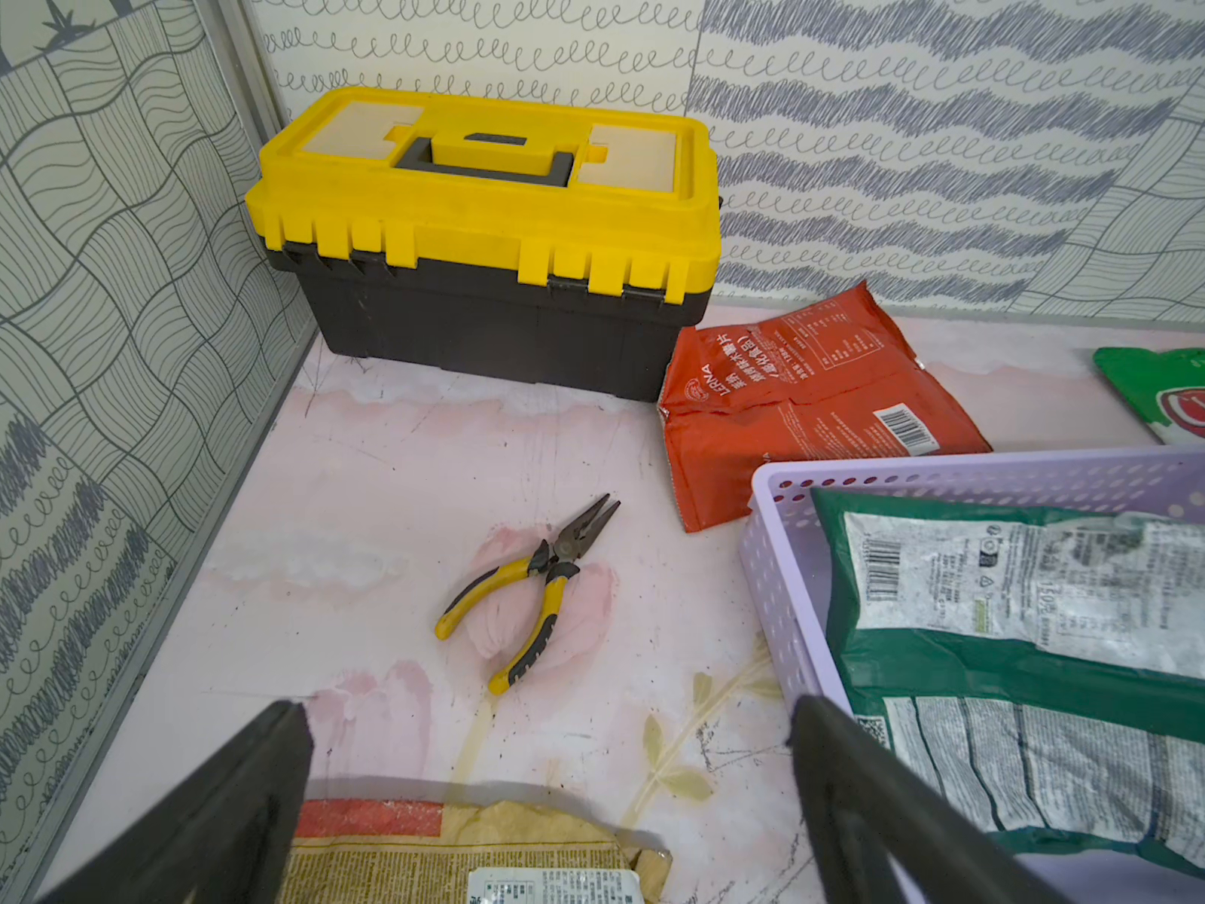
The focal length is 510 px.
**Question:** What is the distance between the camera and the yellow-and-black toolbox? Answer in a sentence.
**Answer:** I'd say 14.1 inches.

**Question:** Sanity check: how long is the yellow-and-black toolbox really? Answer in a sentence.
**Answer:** It measures roughly 13.6 inches.

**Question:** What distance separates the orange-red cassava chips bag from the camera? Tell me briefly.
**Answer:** Close to 18.5 inches.

